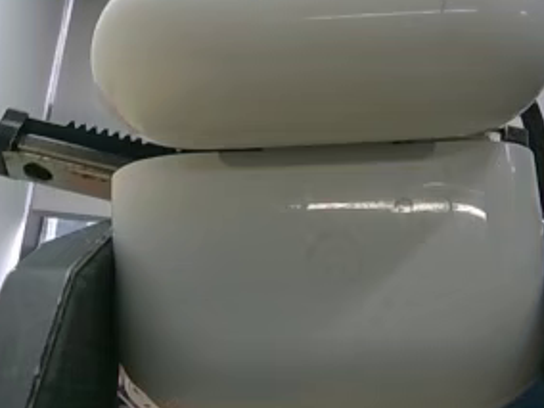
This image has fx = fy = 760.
Input: For the surface at 407,140 and the surface at 10,347, which is farther from the camera?
A: the surface at 407,140
B: the surface at 10,347
Output: A
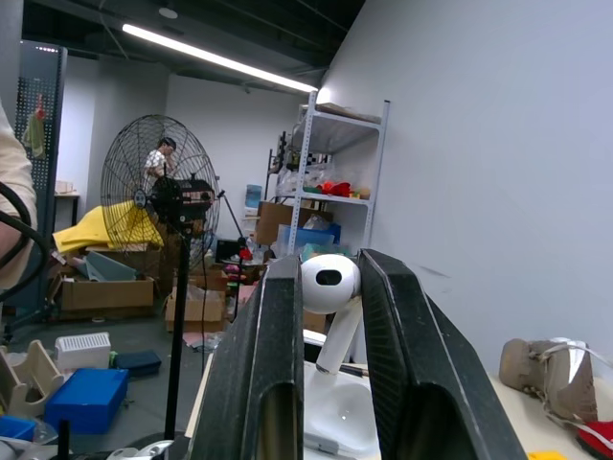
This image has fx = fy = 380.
Input: For the surface at 548,407 and the surface at 435,335, which is farther from the camera?
A: the surface at 548,407
B: the surface at 435,335
Output: A
